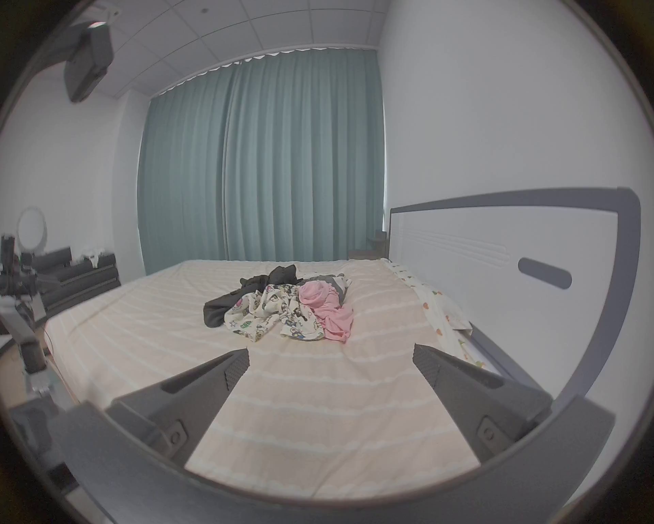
(1) what depth is point (344, 305) at
[cm]
Solution: Around 61.5 cm
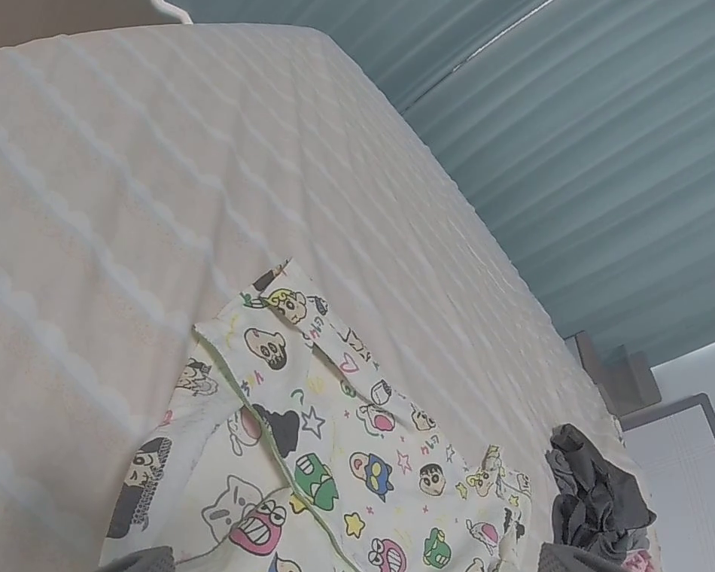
(2) what depth is point (263, 120) at
[cm]
Solution: Around 53.5 cm
